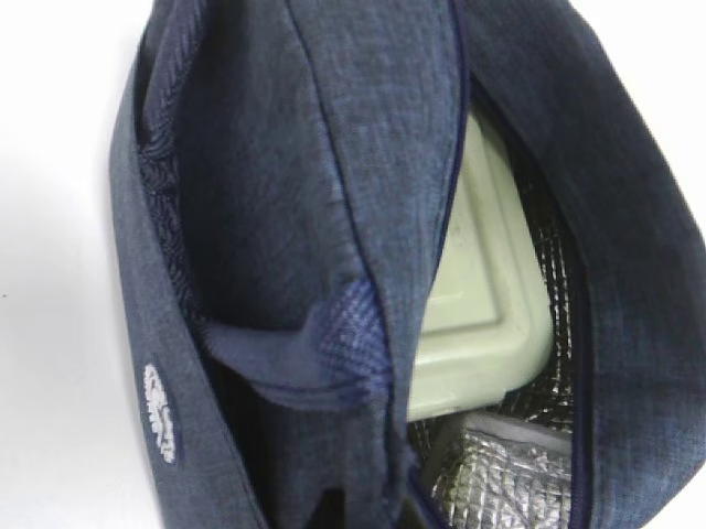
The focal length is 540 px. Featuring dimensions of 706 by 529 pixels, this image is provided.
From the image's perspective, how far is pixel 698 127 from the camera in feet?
1.12

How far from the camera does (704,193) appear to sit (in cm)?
33.0

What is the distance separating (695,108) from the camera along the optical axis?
0.34 metres

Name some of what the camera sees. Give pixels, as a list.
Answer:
- fabric [332,343]

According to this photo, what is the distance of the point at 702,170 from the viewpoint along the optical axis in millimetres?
334
